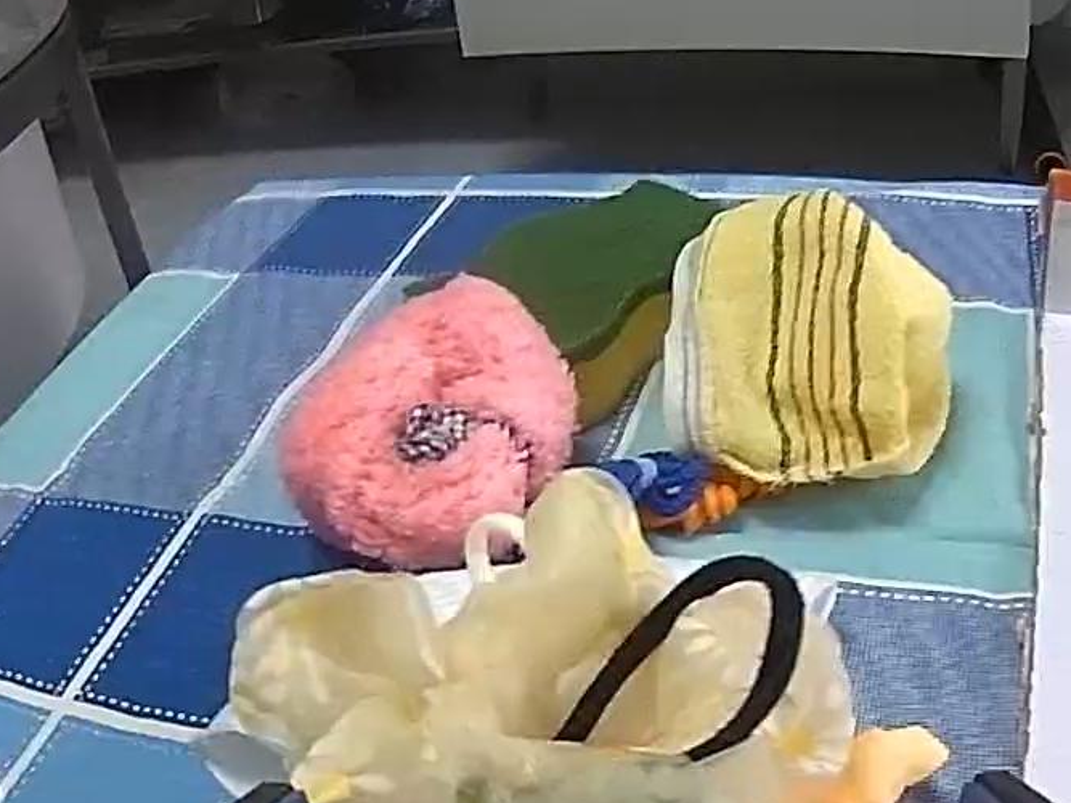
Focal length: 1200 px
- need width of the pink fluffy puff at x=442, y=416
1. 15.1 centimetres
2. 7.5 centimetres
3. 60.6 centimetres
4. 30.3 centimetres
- 2
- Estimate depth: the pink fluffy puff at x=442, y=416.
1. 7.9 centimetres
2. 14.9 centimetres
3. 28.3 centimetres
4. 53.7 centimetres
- 3
